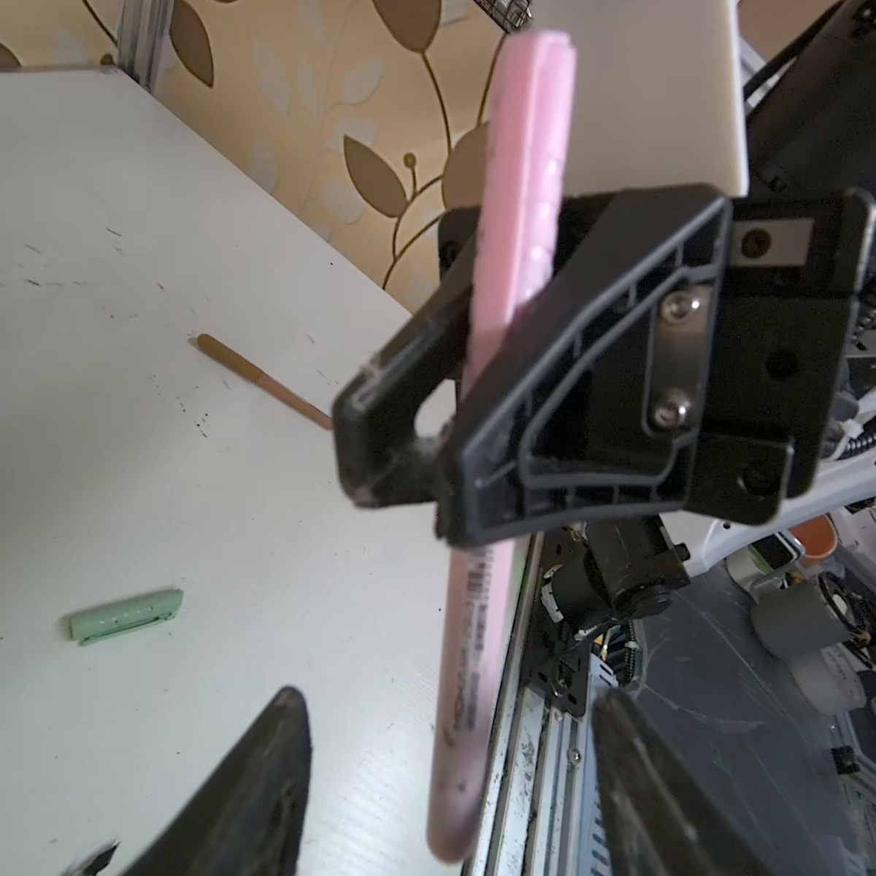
<question>To reach the pink pen at x=531, y=98 starting at the tan-brown pen at x=209, y=344, which would be the wrong way to move in the image, right or left?
Options: right | left</question>
<answer>left</answer>
<question>Is the gripper's left side, from the camera's view, the side facing the tan-brown pen at x=209, y=344?
Options: yes | no</question>
<answer>yes</answer>
<question>Would the tan-brown pen at x=209, y=344 need a longer hook than the pink pen at x=531, y=98 to pull it in to the camera?
Options: no | yes</question>
<answer>yes</answer>
